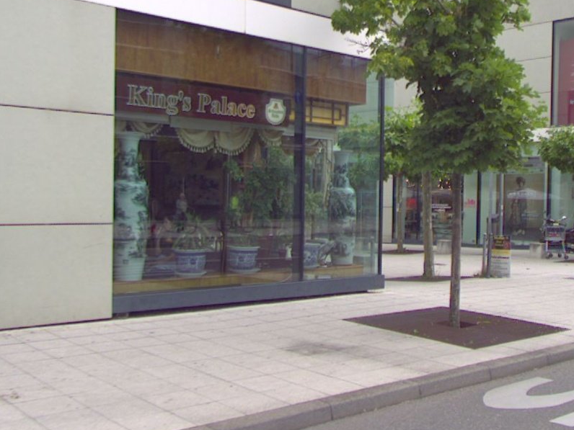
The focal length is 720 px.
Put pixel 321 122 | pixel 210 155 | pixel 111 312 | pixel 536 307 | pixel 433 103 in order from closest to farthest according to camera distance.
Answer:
pixel 111 312 → pixel 433 103 → pixel 536 307 → pixel 321 122 → pixel 210 155

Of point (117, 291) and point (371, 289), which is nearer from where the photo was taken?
point (117, 291)

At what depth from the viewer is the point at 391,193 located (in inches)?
1226

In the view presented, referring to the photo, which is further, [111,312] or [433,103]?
[433,103]

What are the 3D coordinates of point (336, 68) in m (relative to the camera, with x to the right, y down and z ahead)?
(0.76, -2.17, 10.96)

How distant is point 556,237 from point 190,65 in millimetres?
15841

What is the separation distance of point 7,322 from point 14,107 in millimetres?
2219

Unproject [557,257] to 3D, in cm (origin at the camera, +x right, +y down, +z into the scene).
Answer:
(802, 122, 2106)

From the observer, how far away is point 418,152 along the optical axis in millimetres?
8257

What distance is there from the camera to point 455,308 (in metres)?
8.65

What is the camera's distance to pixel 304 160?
474 inches

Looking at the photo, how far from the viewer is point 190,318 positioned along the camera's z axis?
28.3ft

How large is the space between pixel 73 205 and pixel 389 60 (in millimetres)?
3857

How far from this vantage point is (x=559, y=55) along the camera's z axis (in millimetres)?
25694

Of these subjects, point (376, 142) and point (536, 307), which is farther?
point (376, 142)

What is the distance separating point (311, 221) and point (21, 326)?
5.58 metres

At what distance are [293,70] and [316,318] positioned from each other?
12.1 ft

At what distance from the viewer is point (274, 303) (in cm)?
984

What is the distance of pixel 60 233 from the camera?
26.5ft

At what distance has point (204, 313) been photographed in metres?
9.00

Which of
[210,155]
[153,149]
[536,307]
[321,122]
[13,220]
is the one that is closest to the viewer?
[13,220]

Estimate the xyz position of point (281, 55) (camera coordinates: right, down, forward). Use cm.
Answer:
(-7, -222, 1032)

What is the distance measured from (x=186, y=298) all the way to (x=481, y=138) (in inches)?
160
